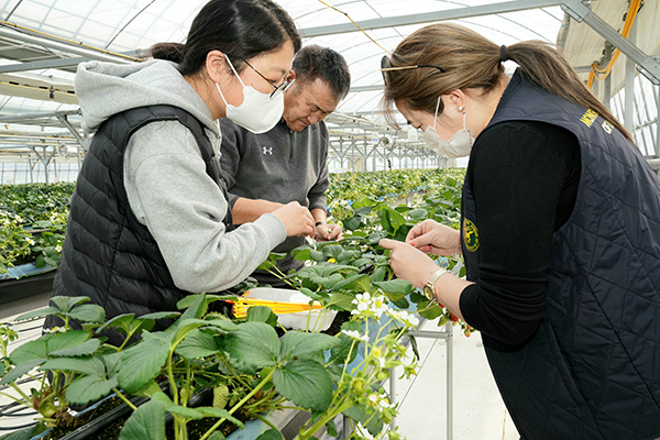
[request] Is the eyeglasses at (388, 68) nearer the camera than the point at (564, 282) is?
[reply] No.
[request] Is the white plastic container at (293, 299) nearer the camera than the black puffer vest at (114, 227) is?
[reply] No.
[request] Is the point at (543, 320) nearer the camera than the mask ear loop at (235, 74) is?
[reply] Yes.
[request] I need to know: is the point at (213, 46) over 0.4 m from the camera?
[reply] Yes.
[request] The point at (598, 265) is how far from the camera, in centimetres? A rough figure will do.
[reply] The camera is 85 cm from the point at (598, 265).
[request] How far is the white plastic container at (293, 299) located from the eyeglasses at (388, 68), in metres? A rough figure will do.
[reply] Approximately 0.50 m.
